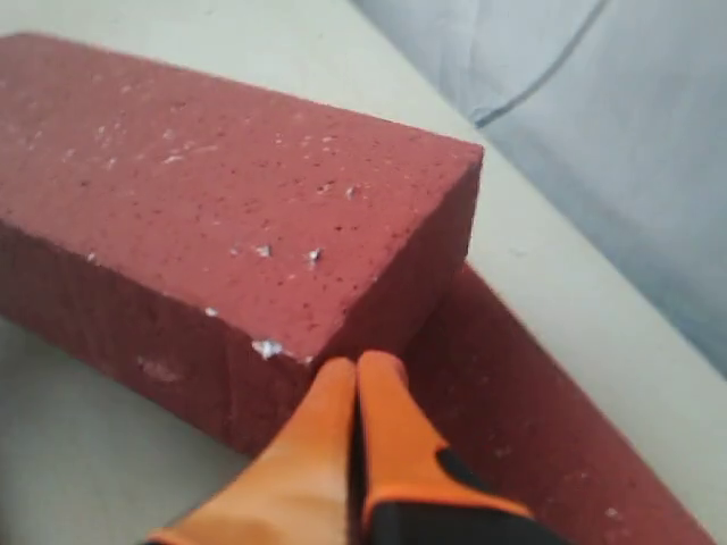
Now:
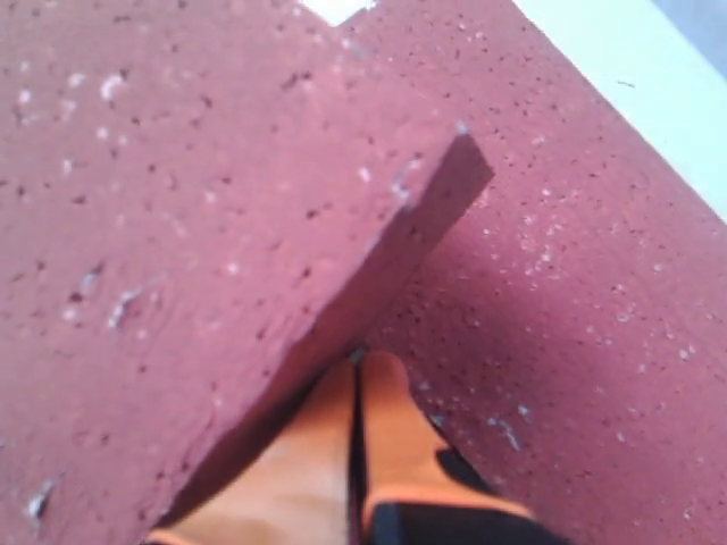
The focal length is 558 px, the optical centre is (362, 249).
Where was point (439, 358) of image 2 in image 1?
hidden
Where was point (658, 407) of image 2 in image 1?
hidden
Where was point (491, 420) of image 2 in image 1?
hidden
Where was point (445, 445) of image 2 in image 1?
on the gripper
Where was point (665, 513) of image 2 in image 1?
out of view
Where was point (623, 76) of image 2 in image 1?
[512, 249]
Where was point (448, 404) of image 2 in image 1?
hidden
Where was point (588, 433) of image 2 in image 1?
hidden
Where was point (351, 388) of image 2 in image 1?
on the gripper
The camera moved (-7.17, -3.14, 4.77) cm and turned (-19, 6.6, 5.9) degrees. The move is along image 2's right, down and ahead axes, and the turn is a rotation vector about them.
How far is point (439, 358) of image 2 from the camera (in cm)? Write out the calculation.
In image 1: hidden, so can't triangulate
Depth by eye ≈ 17.4 cm
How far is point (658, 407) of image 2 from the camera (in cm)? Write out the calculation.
In image 1: hidden, so can't triangulate
Depth by eye ≈ 17.5 cm
